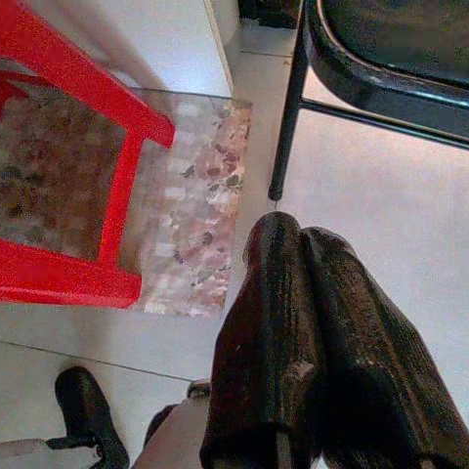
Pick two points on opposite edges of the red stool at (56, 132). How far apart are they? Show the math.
Actual size ≈ 28.0 cm
Opposite edges: (56, 33), (56, 303)
Apparent size = 303 − 33 = 270 px
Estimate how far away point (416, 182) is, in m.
0.62
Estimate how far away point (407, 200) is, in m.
0.62
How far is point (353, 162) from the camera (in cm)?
63.0
